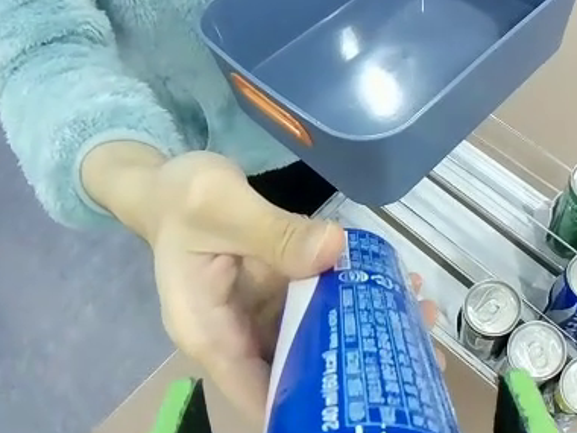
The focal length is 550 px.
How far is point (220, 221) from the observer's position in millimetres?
200

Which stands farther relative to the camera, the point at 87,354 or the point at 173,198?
the point at 87,354

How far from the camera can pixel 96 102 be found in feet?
1.043

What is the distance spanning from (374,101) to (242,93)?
0.358ft

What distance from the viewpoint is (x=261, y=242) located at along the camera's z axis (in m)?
0.192

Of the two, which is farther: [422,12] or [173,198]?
[422,12]

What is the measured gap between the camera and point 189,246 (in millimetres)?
212

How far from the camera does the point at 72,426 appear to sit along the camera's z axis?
1530mm

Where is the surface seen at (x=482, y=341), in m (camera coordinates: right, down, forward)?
(0.169, 0.111, 0.452)

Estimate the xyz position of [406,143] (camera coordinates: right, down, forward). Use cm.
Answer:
(7.1, -4.5, 32.5)

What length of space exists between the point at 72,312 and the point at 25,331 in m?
0.206

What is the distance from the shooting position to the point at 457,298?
568mm

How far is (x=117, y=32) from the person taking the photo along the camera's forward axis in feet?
1.521

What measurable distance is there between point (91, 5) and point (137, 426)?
45.0cm

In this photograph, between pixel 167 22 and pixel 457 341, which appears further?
pixel 457 341

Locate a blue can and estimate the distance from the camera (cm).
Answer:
(363, 400), 11.0 cm

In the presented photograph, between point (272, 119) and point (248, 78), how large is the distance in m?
0.037

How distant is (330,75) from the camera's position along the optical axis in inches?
17.94
